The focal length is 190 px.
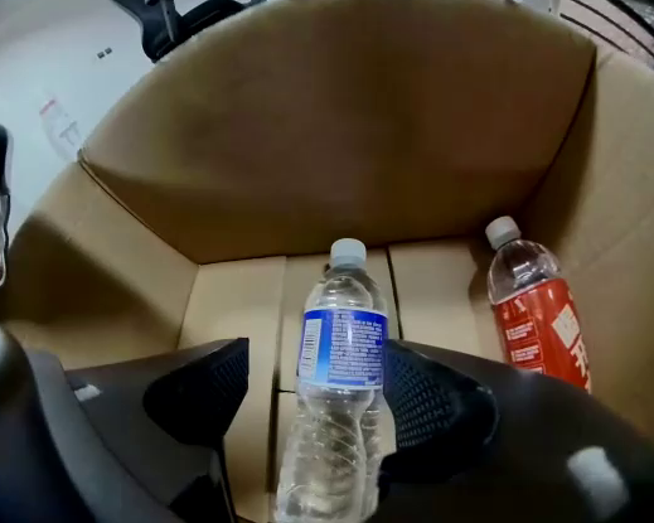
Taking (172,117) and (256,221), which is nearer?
(172,117)

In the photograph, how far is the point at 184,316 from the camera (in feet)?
0.68

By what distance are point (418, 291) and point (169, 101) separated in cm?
23.4

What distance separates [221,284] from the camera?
0.21 m

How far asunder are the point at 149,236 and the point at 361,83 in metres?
0.25

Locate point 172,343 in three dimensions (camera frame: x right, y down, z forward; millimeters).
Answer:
(-191, 107, 185)

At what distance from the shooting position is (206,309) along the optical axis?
204 mm

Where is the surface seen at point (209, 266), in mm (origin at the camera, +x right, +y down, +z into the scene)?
(-159, 9, 230)

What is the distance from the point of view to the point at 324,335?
111 millimetres

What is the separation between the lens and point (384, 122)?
88 mm

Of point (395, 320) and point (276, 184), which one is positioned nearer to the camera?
point (276, 184)

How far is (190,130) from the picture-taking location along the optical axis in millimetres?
83

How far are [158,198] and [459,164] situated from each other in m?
0.25

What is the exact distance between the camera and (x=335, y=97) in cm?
7.6

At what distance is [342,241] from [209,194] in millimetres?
117

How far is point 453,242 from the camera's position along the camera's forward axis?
17.5 cm

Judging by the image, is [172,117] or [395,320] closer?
[172,117]

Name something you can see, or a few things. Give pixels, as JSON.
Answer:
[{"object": "blue-label bottle", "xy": [337, 410]}, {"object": "red-label bottle", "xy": [536, 316]}]
